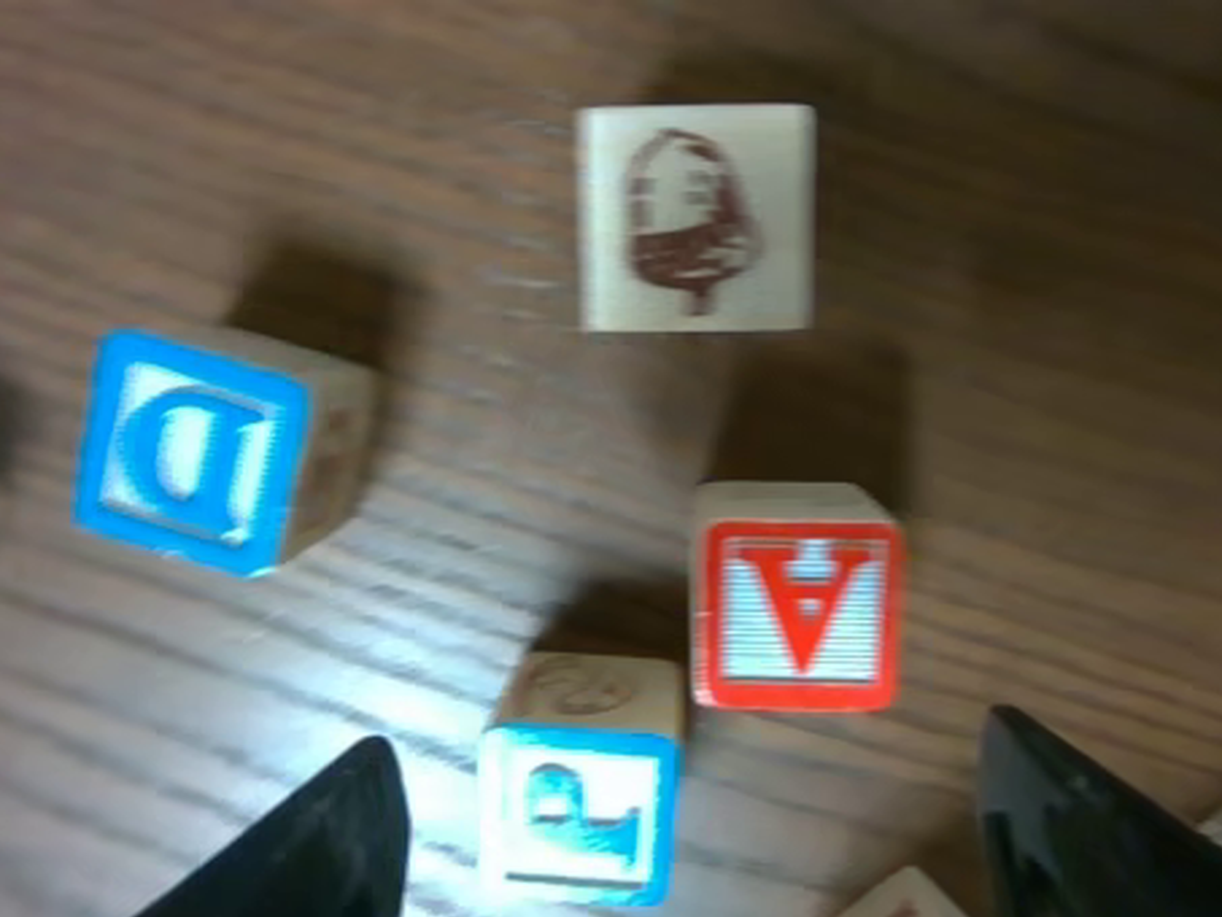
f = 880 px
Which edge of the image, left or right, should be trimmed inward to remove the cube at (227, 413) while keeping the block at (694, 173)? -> left
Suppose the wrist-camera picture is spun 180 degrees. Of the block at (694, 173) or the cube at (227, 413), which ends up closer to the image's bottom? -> the block
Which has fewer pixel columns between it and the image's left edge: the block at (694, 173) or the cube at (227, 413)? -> the cube
